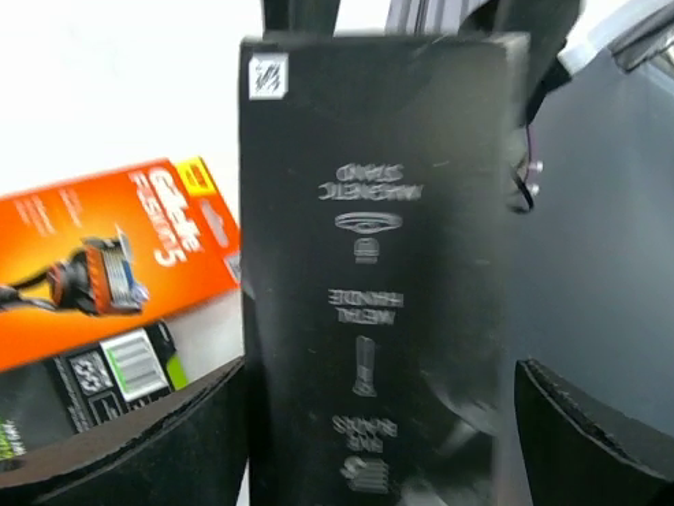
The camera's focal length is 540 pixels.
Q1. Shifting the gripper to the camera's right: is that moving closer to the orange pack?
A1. no

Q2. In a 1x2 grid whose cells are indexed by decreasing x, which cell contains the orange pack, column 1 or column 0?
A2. column 1

